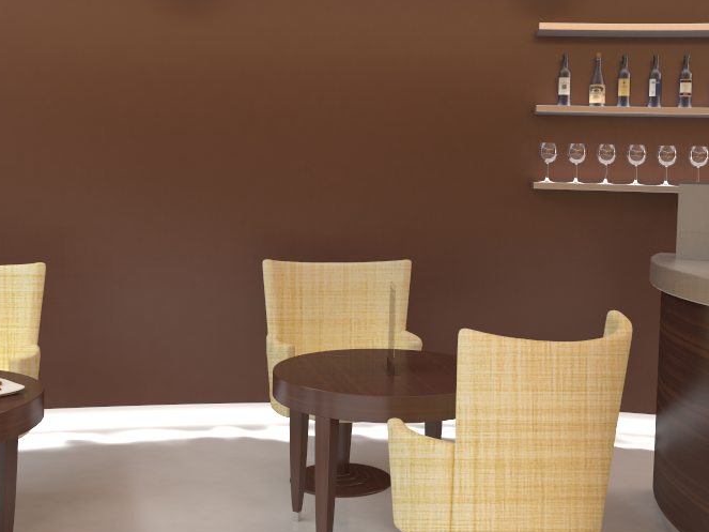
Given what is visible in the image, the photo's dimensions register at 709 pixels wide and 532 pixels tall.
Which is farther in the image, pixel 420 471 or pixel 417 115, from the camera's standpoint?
pixel 417 115

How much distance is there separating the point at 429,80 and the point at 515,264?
3.84 ft

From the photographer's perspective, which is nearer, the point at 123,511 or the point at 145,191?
the point at 123,511

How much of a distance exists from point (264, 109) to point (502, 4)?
58.2 inches

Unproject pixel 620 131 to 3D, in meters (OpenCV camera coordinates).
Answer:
(1.51, -0.76, 5.29)

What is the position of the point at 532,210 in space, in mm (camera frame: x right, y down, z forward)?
(1023, -320, 5415)

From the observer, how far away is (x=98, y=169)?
523 cm

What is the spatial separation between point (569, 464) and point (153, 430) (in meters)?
3.10

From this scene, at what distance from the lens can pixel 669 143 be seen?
5231 mm

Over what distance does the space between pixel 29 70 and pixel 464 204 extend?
249cm

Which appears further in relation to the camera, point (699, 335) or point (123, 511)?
point (123, 511)

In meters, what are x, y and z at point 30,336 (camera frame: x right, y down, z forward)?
(-1.37, 0.30, 4.10)

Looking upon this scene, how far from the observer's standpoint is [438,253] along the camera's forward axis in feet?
18.0

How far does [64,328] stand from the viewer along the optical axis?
5279 millimetres

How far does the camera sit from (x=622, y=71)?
16.8ft

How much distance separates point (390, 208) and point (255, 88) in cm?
103

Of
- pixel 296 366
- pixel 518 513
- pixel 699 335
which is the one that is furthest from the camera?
pixel 296 366

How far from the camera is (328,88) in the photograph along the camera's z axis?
537 centimetres

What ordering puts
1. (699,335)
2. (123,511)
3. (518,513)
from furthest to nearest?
(123,511), (699,335), (518,513)

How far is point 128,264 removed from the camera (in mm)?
5317

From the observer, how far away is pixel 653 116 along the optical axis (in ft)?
17.1

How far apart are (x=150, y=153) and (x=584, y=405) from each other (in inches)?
130

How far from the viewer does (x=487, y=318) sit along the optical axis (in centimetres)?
550
